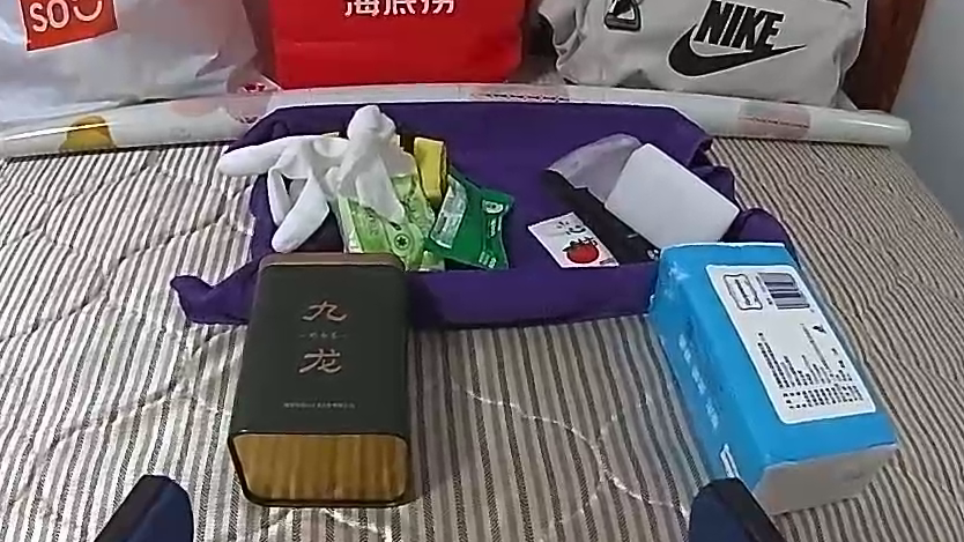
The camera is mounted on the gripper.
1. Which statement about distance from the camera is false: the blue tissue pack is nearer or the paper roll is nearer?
the paper roll is nearer
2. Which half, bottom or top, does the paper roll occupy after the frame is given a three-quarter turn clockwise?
top
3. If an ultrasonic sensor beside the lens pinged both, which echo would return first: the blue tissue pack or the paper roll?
the blue tissue pack
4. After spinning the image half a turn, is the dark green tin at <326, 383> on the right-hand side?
yes
